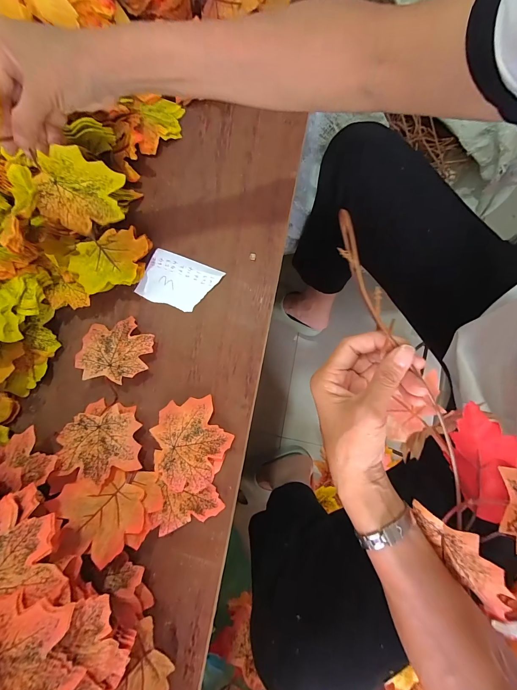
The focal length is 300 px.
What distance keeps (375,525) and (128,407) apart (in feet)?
0.905

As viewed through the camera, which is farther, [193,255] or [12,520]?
[193,255]

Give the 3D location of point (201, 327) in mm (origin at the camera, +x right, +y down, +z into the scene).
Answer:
(-68, -22, 361)

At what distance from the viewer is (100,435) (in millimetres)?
325

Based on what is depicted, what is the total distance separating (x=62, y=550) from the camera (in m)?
0.277

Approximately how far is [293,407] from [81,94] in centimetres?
70.5

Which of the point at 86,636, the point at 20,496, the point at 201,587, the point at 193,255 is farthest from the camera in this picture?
the point at 193,255

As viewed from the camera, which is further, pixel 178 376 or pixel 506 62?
pixel 178 376

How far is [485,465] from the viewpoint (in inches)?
10.10

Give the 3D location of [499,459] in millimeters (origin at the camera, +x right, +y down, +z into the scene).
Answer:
(197, 94, 246)

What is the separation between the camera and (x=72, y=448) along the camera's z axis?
1.047 ft

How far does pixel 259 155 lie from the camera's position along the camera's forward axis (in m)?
0.409

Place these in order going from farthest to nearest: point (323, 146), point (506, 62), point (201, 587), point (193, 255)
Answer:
point (323, 146), point (193, 255), point (201, 587), point (506, 62)

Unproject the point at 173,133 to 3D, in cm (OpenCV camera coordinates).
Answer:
(-12.1, -29.9, 42.6)

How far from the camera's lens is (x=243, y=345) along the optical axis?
349 millimetres

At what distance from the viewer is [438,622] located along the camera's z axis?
0.710 ft

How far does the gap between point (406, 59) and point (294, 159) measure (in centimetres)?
18.5

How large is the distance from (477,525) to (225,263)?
36.5cm

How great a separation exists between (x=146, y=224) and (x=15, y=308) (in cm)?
18.5

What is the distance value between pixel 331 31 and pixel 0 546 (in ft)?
1.578

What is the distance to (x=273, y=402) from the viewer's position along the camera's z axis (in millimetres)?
794

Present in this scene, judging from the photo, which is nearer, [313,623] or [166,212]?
[313,623]

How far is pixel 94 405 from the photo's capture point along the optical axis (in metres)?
0.352
